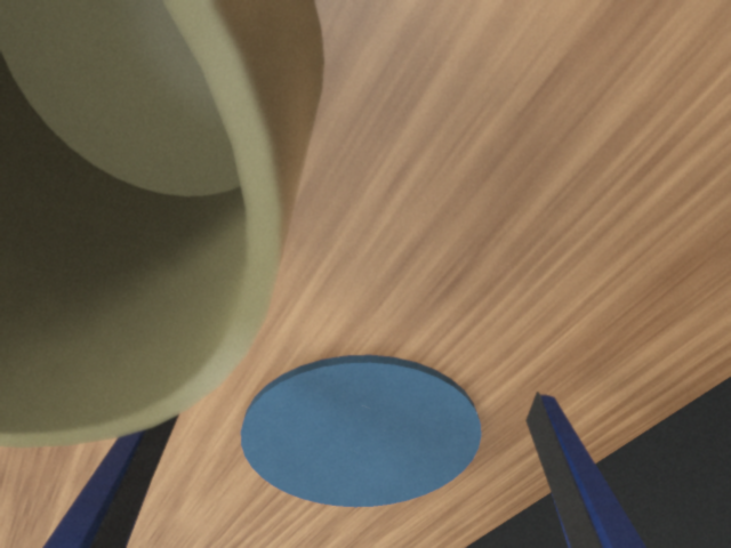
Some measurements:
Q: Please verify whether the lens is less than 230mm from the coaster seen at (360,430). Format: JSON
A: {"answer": true}
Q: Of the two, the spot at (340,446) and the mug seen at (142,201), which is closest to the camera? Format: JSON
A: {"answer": "mug seen at (142,201)"}
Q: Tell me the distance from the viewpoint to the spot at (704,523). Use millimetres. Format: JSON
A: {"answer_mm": 356}
